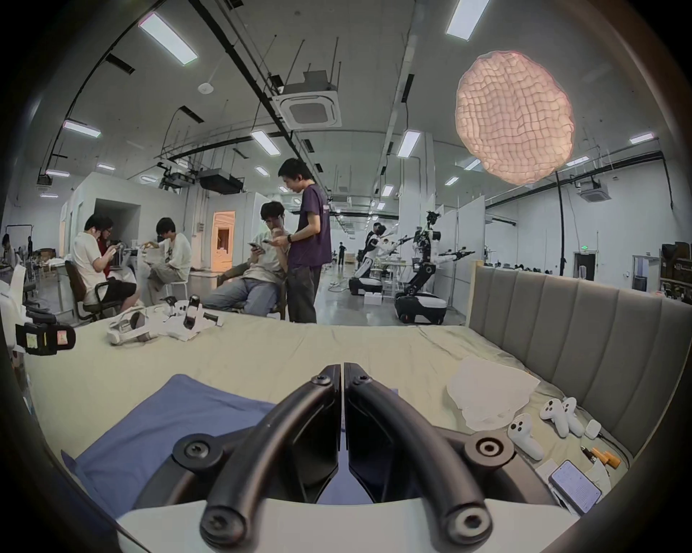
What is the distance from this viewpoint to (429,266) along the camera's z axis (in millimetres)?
2596

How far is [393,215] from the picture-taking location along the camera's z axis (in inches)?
273.91

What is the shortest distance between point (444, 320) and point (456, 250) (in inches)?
49.63

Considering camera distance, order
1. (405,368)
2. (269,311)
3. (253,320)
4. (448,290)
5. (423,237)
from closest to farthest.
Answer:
(405,368), (253,320), (269,311), (423,237), (448,290)

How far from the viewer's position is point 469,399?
37.4 cm

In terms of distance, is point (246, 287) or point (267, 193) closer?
point (246, 287)

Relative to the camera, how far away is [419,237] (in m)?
2.665

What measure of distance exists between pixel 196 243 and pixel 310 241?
280.37 inches

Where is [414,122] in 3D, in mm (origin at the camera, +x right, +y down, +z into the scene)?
(1977, -4503, 4650)

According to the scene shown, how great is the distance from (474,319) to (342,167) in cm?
780.4

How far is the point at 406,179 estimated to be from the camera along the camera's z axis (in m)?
5.702

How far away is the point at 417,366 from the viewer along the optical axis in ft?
2.088

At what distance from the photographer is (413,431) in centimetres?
5.1

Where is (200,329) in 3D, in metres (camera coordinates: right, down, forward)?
(-0.642, 0.230, 0.737)

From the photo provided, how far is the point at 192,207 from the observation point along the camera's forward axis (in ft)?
19.069

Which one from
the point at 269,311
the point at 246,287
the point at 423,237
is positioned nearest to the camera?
the point at 269,311

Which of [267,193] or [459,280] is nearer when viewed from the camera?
[459,280]

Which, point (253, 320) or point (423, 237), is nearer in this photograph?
point (253, 320)

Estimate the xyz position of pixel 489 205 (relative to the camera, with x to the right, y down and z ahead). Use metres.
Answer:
(6.153, -3.100, 7.065)

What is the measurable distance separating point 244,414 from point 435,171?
774.8cm

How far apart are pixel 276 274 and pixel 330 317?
139.2cm

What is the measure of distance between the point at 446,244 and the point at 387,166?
421.9 cm

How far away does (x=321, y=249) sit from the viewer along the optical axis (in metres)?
1.471
